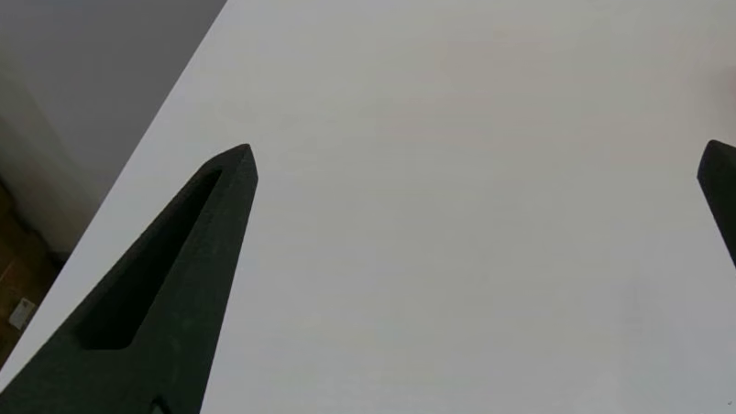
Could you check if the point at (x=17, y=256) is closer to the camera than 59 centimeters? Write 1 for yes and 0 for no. 0
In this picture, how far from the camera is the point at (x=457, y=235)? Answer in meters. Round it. The camera is 0.36 meters from the point at (x=457, y=235).
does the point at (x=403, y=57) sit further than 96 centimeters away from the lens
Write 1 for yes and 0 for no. 0
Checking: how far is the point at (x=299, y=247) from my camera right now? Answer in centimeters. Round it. Roughly 37 centimeters from the viewpoint.
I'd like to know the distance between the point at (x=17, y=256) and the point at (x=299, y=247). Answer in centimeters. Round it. About 100 centimeters apart.
